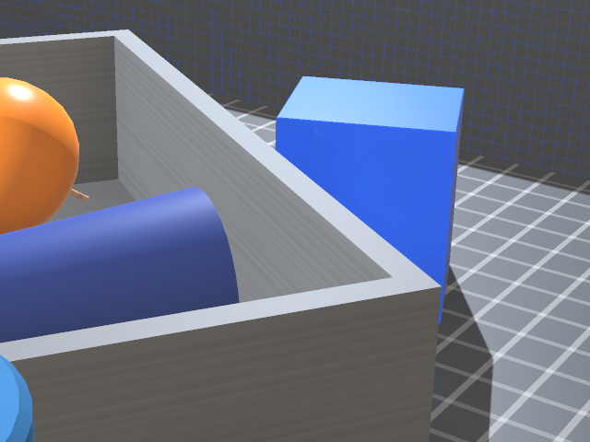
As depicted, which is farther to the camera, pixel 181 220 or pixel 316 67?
pixel 316 67

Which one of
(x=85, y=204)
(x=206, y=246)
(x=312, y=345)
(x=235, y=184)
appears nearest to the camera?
(x=312, y=345)

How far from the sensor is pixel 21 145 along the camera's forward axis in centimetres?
44.5

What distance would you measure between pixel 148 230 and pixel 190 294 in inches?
0.97

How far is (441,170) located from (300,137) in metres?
0.05

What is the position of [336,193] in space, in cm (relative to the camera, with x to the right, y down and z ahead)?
(1.5, -1.0, 45.8)

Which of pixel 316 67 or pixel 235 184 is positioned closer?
pixel 235 184

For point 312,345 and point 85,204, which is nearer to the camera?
point 312,345

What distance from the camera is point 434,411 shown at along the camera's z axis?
1.352 ft

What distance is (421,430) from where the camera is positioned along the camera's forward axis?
34.6cm

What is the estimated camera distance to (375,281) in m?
0.33

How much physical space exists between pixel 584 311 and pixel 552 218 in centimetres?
9.7

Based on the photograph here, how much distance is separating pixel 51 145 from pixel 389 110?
128 millimetres

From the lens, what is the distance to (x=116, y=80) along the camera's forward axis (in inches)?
22.69

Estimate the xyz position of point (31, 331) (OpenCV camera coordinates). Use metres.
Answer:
(-0.080, 0.034, 0.368)

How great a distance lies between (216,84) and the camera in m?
0.90

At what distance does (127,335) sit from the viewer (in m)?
0.30

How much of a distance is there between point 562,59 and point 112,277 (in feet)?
1.44

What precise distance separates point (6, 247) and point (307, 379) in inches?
4.44

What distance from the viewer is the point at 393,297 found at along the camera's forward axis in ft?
1.06

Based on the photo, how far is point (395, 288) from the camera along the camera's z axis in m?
0.33

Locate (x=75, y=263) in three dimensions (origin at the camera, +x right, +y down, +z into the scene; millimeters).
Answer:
(-68, 13, 375)

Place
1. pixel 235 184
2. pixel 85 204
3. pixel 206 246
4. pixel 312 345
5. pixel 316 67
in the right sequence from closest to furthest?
pixel 312 345
pixel 206 246
pixel 235 184
pixel 85 204
pixel 316 67
